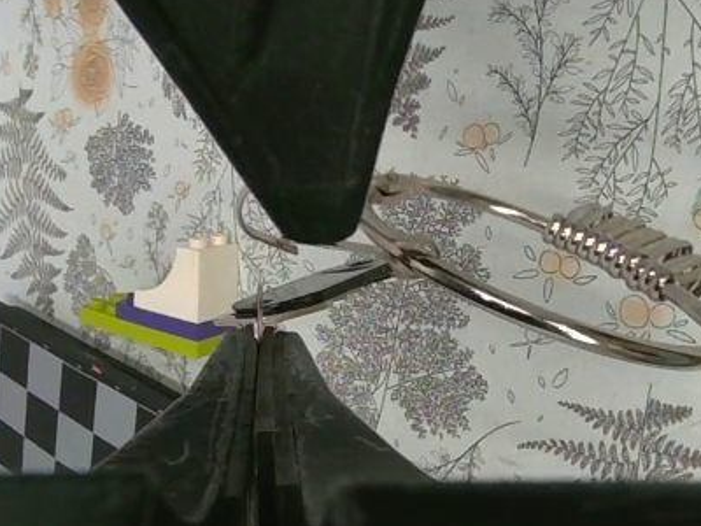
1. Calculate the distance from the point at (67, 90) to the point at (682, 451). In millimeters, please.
~390 mm
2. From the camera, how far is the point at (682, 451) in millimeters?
~298 mm
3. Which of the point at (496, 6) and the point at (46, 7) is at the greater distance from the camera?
The point at (46, 7)
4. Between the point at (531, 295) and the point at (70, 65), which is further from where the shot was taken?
The point at (70, 65)
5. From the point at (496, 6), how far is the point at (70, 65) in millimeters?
~275 mm
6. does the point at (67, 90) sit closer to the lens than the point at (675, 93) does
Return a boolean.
False
